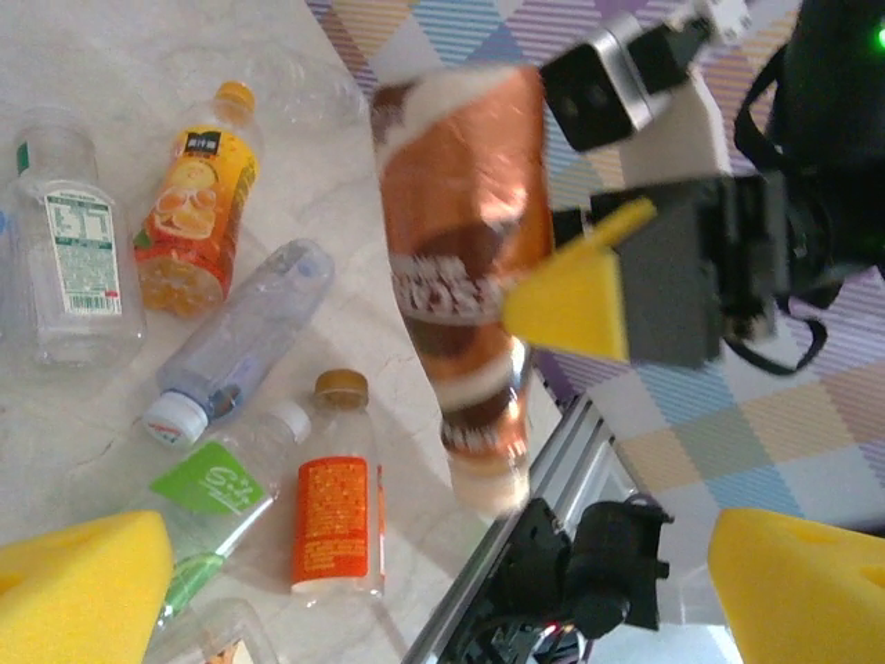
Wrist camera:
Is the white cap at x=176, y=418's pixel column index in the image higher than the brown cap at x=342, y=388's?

no

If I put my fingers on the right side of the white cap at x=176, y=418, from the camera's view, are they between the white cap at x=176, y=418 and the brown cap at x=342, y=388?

yes

